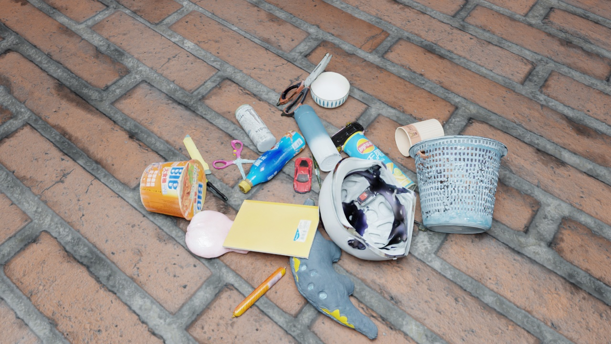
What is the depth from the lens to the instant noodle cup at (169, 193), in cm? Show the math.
Edges: (139, 189), (206, 189)
Actual span parallel to the image plane ≈ 16.4 cm
Apparent span = 206 − 139 = 67 px
Focal length ≈ 440 px
Distance = focal length × actual span ÷ apparent span = 440 × 16.4 ÷ 67 = 107.7 cm
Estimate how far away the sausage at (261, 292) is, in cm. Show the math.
Edges: (232, 317), (285, 267)
Actual span parallel to the image plane ≈ 16.3 cm
Apparent span = √((285 − 232)² + (317 − 267)²) = 73 px
Distance = focal length × actual span ÷ apparent span = 440 × 16.3 ÷ 73 = 98.2 cm
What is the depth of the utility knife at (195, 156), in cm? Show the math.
Edges: (184, 137), (207, 174)
Actual span parallel to the image plane ≈ 12.0 cm
Apparent span = √((207 − 184)² + (174 − 137)²) = 44 px
Distance = focal length × actual span ÷ apparent span = 440 × 12.0 ÷ 44 = 120.0 cm
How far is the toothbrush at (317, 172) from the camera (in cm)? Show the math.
Edges: (312, 154), (320, 188)
Actual span parallel to the image plane ≈ 9.2 cm
Apparent span = √((320 − 312)² + (188 − 154)²) = 35 px
Distance = focal length × actual span ÷ apparent span = 440 × 9.2 ÷ 35 = 115.7 cm
